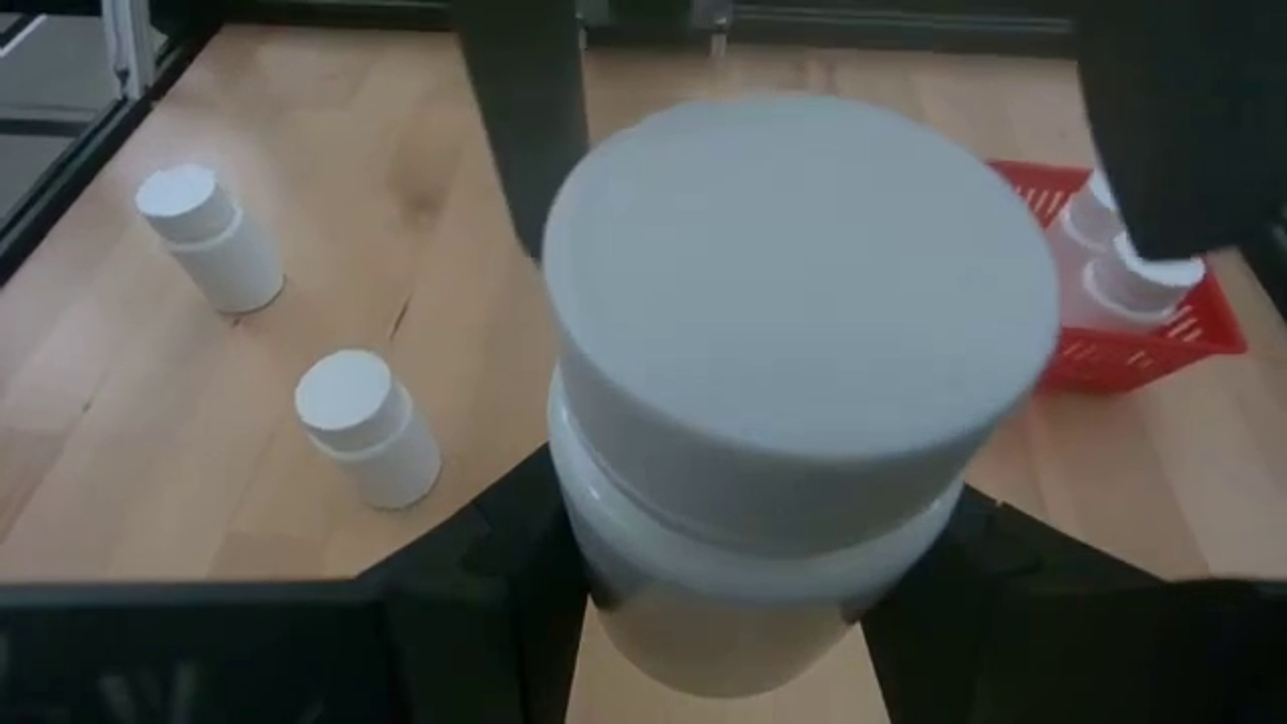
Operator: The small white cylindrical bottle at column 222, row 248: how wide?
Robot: Approximately 3.9cm.
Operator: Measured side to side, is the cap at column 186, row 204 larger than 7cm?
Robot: No.
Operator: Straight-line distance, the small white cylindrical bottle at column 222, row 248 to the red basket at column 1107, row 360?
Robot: Approximately 43.2cm.
